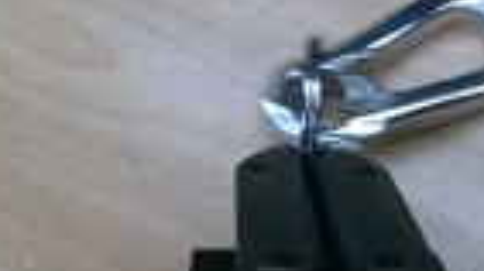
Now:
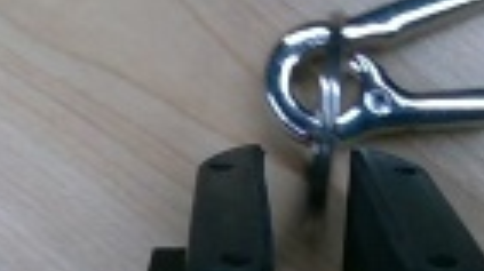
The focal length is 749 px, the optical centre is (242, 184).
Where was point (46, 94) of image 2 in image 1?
[94, 147]
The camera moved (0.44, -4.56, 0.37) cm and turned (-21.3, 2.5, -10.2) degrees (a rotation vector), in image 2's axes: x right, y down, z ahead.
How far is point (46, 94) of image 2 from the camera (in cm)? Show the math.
In image 1: (94, 147)
Lens distortion: small
Without the rotation = (94, 147) rotated by (21.3, -2.5, 10.2) degrees = (79, -185)
Shift in y = -185 − 94 = -279 px
Pixels from centre = -185 − 184 = -369 px
Depth = (focal length × move down − pixels from centre × move ahead) ÷ shift = (749 × (-4.56) − (-369) × 0.37) ÷ (-279) = (-3415.44 − (-136.53)) ÷ (-279) = -3278.91 ÷ (-279) = 11.8 cm
